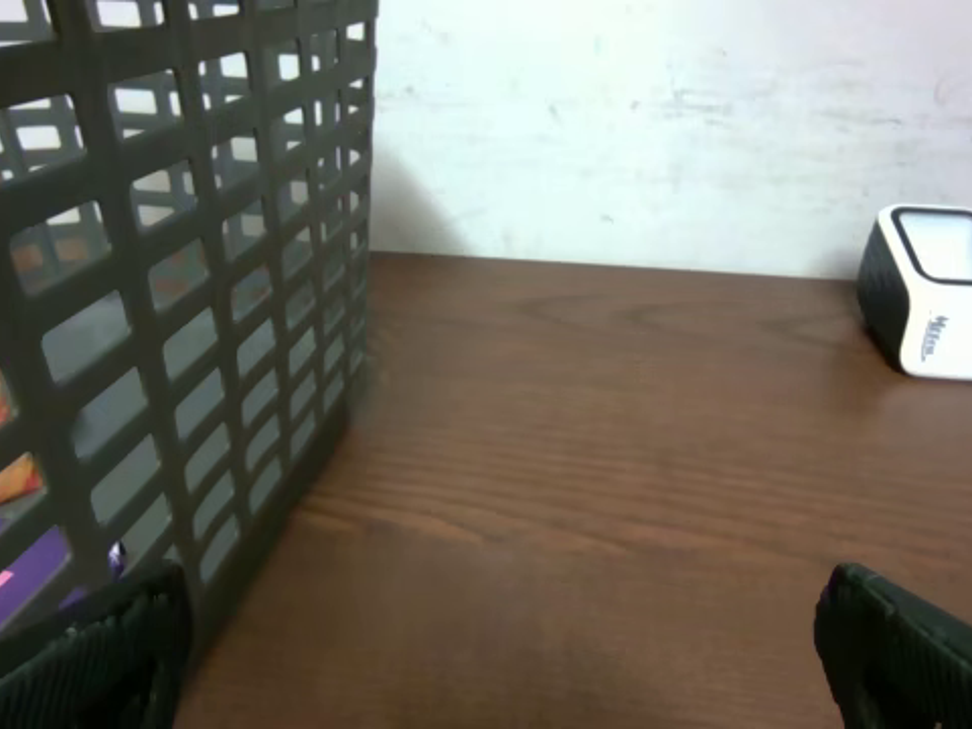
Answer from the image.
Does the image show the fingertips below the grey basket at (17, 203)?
Yes.
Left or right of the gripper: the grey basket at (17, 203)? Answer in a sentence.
Relative to the gripper, the grey basket at (17, 203) is on the left.
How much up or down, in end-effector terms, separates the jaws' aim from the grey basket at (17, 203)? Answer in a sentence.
Looking through the wrist camera, the vertical separation between the gripper's forward line and the grey basket at (17, 203) is 4.5 cm up.
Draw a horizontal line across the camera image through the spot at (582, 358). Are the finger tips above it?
No.
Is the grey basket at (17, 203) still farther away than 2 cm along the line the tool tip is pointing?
Yes.
